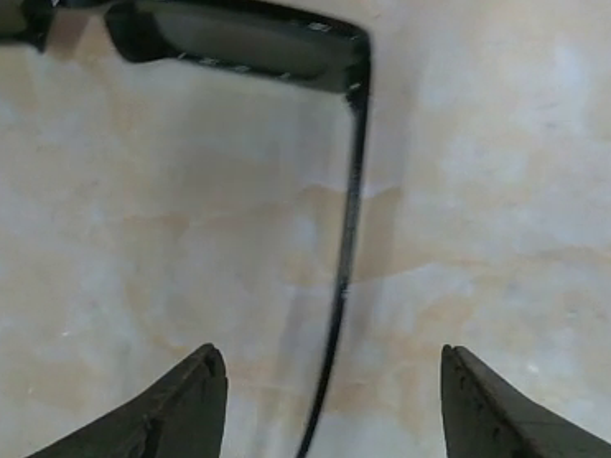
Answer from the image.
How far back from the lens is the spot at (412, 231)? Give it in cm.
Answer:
Relative to the camera, the spot at (412, 231) sits at a depth of 18.9 cm.
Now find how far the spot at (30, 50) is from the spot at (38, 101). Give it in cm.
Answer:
A string stretched from the spot at (38, 101) to the spot at (30, 50) would measure 1.5 cm.
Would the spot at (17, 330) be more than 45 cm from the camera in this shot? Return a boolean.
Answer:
False
